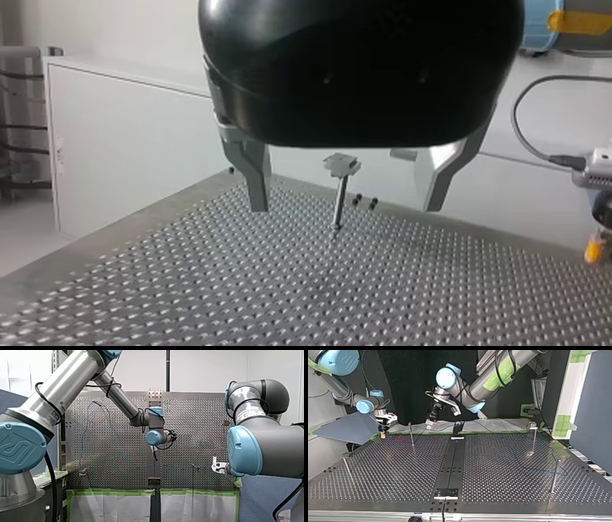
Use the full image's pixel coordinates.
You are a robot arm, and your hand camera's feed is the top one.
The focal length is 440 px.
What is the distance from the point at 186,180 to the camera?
150.1 centimetres

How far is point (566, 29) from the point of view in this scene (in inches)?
15.69

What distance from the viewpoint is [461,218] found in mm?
1205

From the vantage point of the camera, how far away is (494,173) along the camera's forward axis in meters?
1.139

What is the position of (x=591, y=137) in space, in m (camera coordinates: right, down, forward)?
(0.790, -0.138, 1.241)

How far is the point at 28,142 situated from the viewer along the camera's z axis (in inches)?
79.03

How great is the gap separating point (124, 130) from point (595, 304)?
144.5 cm

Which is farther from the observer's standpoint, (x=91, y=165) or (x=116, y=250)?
(x=91, y=165)

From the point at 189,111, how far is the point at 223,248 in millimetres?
965

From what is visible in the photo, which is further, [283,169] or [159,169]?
[159,169]

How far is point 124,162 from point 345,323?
1.344m

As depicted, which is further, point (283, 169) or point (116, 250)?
point (283, 169)

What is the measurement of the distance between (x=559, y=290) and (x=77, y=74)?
157.9 centimetres

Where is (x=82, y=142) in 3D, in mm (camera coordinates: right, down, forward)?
(-836, -164, 1615)

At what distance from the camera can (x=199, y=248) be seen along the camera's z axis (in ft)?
1.781

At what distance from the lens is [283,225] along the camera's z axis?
0.639m

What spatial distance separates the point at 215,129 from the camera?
1.400 metres
